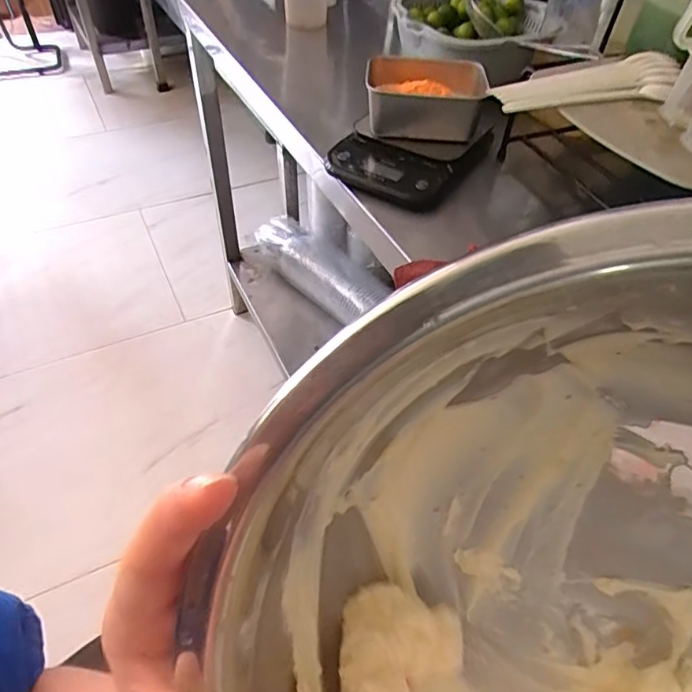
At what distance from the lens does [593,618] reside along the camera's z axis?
0.211m

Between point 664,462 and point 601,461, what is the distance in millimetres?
23

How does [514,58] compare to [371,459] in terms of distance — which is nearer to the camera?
[371,459]

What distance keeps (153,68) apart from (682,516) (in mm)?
2749

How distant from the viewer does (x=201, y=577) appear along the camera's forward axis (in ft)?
0.458

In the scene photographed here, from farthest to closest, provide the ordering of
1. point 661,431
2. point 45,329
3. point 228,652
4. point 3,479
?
point 45,329, point 3,479, point 661,431, point 228,652

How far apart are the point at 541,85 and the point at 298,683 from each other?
0.524 meters

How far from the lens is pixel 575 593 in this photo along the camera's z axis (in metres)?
0.212

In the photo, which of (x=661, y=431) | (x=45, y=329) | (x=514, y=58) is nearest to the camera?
(x=661, y=431)

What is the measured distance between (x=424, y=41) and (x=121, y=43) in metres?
2.020

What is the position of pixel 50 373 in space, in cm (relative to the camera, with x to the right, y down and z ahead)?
(-73.3, 6.9, 130.9)

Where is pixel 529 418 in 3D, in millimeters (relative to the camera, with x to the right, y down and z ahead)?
(72, 29, 207)

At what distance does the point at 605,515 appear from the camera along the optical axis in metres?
0.206

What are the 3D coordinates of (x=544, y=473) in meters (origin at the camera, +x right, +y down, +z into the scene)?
(0.078, 0.050, 0.208)

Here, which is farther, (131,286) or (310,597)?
(131,286)

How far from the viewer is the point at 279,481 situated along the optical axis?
0.445ft

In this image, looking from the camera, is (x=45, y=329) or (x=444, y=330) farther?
(x=45, y=329)

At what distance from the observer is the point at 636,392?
0.197 meters

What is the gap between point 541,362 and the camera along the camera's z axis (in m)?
0.202

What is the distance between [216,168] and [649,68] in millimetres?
984

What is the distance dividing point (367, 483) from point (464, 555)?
0.176 ft

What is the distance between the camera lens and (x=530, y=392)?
0.209 m

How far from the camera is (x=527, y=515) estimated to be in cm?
21.2
